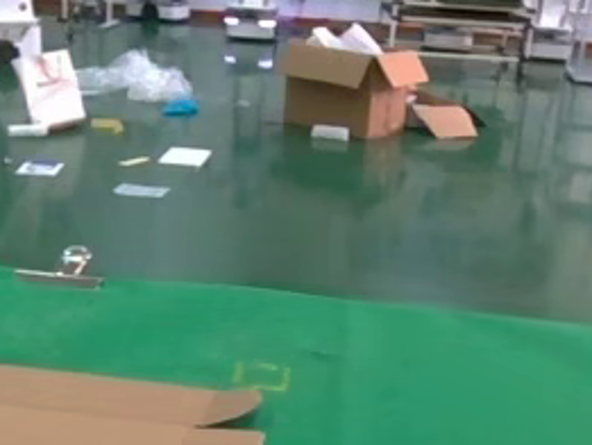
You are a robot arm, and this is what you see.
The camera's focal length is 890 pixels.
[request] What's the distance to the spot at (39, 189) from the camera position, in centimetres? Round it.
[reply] It's about 323 cm away.
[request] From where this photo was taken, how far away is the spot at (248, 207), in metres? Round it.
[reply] Looks like 3.21 m.
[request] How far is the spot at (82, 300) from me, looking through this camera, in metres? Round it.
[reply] It's about 0.71 m away.
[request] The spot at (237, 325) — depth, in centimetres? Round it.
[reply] Around 69 cm.
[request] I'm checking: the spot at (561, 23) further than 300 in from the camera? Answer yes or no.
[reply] No.
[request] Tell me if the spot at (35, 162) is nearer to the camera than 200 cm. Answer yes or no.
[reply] No.
